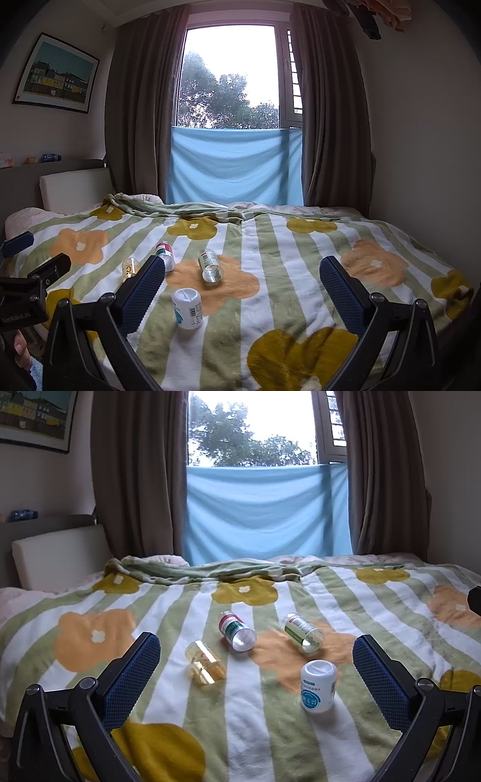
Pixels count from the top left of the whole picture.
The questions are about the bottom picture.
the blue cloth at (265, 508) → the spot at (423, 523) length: 105.1 cm.
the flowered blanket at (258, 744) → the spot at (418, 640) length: 48.9 cm.
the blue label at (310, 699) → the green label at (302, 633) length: 19.4 cm.
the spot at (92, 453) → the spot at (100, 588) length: 93.5 cm.
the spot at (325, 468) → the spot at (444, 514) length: 82.1 cm.
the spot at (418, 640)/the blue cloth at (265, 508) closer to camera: The spot at (418, 640).
